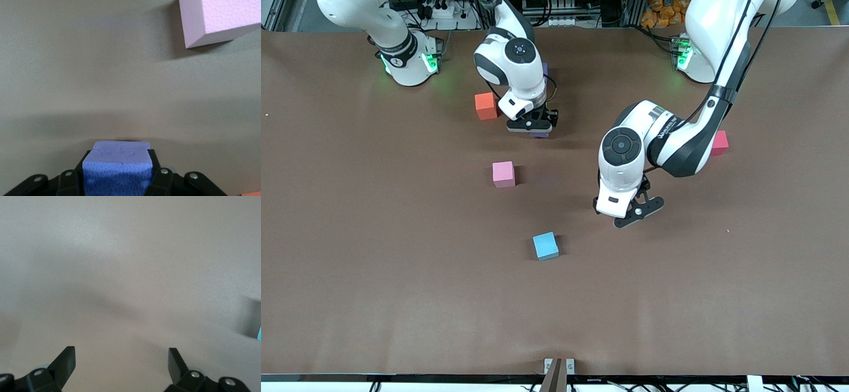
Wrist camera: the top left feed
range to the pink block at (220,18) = 12.3 cm
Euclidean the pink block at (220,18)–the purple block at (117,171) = 14.3 cm
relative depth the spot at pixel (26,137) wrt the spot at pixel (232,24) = 9.1 cm
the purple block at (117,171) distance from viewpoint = 11.8 cm
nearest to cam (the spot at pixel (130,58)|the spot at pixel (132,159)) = the spot at pixel (132,159)
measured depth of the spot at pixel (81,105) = 20.4 cm
